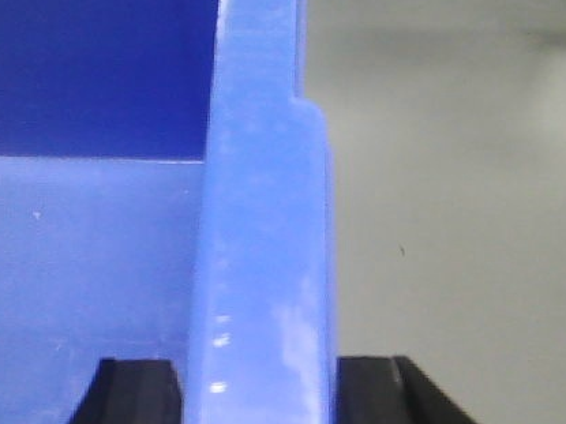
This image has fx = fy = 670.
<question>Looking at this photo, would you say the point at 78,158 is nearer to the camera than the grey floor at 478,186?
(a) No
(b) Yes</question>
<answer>(b)</answer>
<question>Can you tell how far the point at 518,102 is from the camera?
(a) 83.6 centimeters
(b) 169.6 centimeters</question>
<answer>(b)</answer>
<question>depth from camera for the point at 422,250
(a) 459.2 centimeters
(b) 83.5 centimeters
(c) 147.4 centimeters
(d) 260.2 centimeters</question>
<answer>(c)</answer>
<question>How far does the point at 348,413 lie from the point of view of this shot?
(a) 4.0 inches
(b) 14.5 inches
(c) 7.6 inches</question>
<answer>(a)</answer>
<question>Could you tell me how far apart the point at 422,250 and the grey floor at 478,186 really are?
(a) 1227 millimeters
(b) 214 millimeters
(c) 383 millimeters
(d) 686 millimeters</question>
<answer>(b)</answer>
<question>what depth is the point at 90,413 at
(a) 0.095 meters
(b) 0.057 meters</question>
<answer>(a)</answer>
